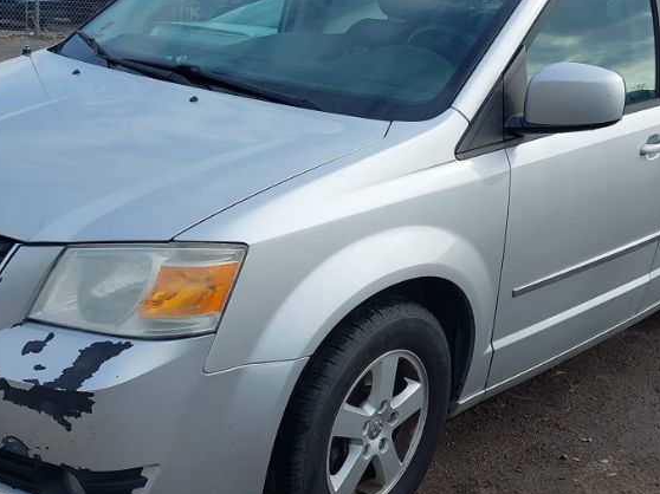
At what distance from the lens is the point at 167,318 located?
2.40m

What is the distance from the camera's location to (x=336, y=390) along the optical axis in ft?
8.78

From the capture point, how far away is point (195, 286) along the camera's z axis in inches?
94.7

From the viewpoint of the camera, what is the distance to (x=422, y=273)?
2848 mm

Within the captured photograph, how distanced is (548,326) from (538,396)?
32.1 inches

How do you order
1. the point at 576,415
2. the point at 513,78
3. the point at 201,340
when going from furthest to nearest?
the point at 576,415 → the point at 513,78 → the point at 201,340

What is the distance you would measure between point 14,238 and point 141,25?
162 centimetres

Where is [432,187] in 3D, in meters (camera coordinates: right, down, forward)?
(0.28, -0.16, 2.87)

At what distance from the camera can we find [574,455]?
12.4 ft

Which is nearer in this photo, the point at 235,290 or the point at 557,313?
the point at 235,290

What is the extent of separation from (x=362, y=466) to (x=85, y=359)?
921mm

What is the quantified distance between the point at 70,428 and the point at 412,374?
1070 mm

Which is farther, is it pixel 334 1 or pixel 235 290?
pixel 334 1

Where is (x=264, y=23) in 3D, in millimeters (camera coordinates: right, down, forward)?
(-228, -777, 3612)

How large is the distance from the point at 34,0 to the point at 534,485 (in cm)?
1399

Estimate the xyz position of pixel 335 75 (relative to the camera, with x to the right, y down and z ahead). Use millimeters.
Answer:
(16, -530, 3213)

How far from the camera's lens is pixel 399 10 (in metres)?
3.39

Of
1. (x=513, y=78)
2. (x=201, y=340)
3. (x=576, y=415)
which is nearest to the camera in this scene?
(x=201, y=340)

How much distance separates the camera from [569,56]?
135 inches

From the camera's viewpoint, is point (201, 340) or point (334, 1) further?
point (334, 1)

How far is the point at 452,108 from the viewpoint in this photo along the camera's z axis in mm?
2998

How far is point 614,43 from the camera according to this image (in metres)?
3.68

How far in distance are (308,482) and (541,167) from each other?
4.04ft
